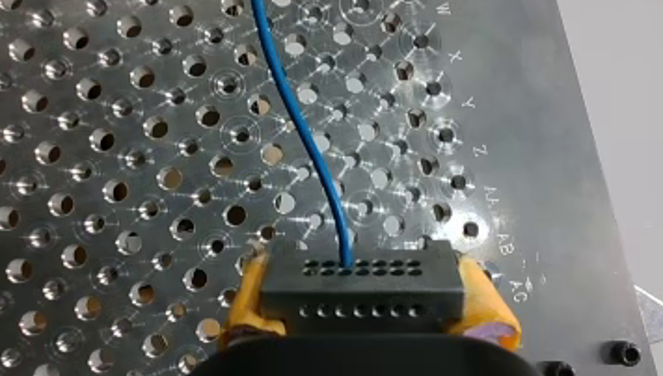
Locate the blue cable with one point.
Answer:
(300, 123)

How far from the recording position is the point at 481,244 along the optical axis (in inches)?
8.93

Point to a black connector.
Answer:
(365, 283)

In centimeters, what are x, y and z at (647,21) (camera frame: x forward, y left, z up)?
(24.6, -14.0, 7.4)

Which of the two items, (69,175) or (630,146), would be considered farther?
(630,146)

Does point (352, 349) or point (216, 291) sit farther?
point (216, 291)

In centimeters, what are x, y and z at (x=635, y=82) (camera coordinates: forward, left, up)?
(24.6, -13.5, 4.7)

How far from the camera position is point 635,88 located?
9.67 inches

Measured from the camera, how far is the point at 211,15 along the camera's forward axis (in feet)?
0.734

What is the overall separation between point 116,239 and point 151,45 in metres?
0.075

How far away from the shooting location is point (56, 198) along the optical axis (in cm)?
21.5

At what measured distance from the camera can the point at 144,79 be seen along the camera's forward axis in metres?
0.223

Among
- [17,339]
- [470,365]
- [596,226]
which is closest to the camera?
[470,365]

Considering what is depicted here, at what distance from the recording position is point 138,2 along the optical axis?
0.222 metres

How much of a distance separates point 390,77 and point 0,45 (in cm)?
14.8

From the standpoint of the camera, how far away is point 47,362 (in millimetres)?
210

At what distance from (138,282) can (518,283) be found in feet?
0.492

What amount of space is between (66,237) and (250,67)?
0.094 meters

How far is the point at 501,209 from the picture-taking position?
22.9cm
